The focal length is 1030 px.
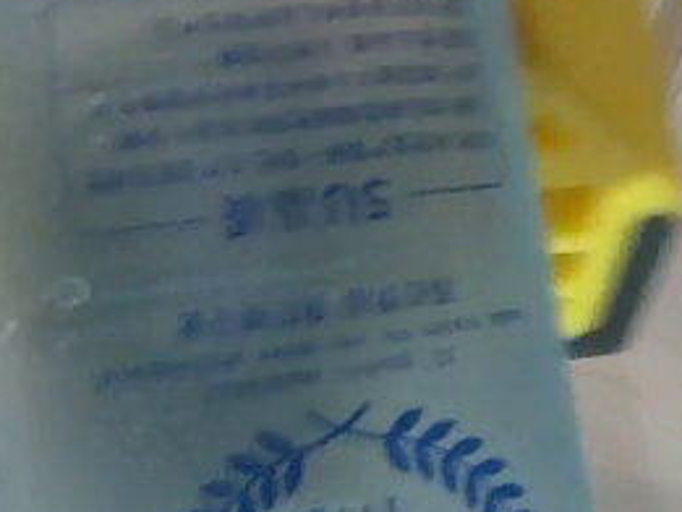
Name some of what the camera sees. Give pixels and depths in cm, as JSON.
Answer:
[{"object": "bottle", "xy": [207, 372], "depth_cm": 6.5}]

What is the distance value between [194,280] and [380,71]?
0.069 feet

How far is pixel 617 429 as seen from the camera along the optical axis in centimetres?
66.9

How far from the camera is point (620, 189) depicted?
0.107 metres

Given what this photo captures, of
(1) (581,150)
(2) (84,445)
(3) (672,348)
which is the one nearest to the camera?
(2) (84,445)

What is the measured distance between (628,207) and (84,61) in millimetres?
64

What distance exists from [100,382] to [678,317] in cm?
62.0

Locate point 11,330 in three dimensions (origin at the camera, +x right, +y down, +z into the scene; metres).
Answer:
(-0.021, 0.005, 0.066)

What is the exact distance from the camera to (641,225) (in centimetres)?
11.4

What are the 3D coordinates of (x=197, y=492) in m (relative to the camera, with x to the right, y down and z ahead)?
(-0.009, 0.015, 0.065)

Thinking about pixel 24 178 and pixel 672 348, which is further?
pixel 672 348

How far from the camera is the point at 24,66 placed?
6.7 centimetres

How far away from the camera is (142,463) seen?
64 mm

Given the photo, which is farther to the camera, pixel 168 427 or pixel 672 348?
pixel 672 348

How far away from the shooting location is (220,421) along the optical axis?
6.5 centimetres

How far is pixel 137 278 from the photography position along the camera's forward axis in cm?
6.6

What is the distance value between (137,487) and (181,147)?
0.87 inches

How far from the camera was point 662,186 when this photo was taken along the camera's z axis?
0.350 ft
